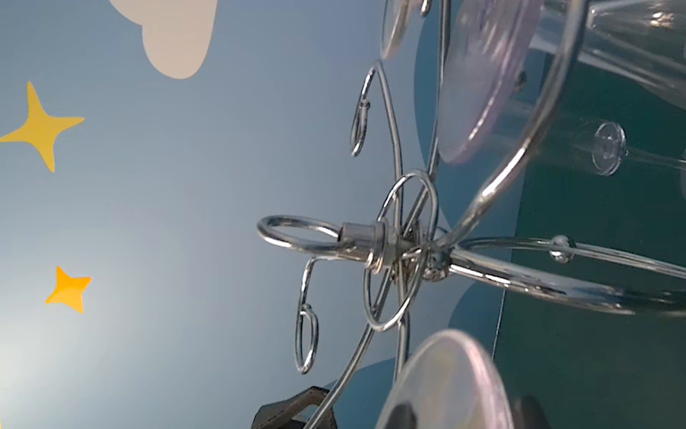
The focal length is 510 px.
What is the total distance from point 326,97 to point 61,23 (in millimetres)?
360

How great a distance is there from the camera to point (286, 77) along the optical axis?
0.795 m

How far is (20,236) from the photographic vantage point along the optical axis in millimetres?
808

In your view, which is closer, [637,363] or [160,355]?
[637,363]

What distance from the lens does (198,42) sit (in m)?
0.778

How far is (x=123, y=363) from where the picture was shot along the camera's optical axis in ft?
2.792

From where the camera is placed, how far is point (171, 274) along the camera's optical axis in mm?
834

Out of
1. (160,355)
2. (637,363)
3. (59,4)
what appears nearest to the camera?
(637,363)

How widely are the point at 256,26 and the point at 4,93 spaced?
32.8 centimetres

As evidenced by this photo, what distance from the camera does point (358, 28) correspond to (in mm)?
790

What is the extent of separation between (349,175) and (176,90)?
274 mm

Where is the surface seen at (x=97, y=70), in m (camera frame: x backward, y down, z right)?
(-0.775, -0.192, -0.329)

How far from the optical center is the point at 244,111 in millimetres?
800

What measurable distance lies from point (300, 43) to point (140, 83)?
0.228 m

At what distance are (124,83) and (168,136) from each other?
8.8 centimetres

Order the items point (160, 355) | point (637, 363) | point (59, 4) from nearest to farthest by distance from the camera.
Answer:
point (637, 363) < point (59, 4) < point (160, 355)

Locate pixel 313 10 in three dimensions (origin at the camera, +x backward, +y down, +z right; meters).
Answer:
(-0.780, -0.296, -0.043)

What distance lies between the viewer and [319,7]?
2.558 ft

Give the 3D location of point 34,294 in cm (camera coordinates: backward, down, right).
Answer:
(-82.4, 9.2, -40.3)

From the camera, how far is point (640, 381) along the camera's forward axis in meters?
0.481

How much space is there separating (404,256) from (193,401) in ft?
2.477

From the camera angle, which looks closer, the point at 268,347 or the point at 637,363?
the point at 637,363
